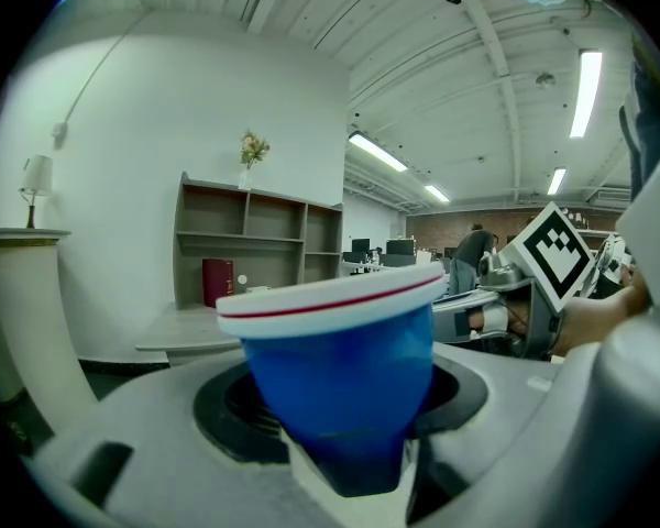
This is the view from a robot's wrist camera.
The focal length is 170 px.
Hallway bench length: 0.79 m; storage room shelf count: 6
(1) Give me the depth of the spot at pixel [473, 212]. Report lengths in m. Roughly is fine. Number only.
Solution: 3.5
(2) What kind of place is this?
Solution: An indoor office or workshop
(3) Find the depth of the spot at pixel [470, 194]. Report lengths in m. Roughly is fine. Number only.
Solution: 3.4
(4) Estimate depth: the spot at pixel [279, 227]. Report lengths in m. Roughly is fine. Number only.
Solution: 1.0
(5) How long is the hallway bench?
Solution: The hallway bench is 0.79 m long.
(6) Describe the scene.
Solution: A blue cup with a white rim and a red line is held close to the camera in an indoor space with white walls. Behind it are a grey desk with shelves, a lamp on the left, and a hand near a device with a black-and-white marker on the right. A person and some monitors are visible farther back under bright ceiling lights.
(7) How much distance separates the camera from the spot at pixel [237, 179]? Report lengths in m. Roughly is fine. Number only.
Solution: 0.8
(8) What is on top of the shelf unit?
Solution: It is a vase holding a small bunch of flowers.
